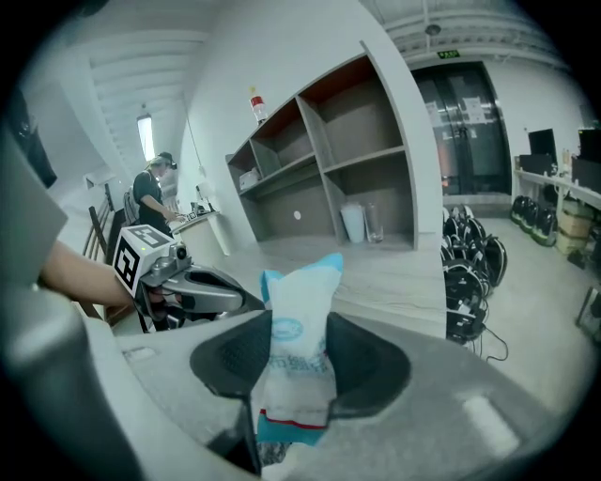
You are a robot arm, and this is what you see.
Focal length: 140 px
point (304, 116) depth value	14.4 in
greater camera distance (point (377, 144), point (280, 286))	point (377, 144)
depth to point (296, 120)	19.6 in
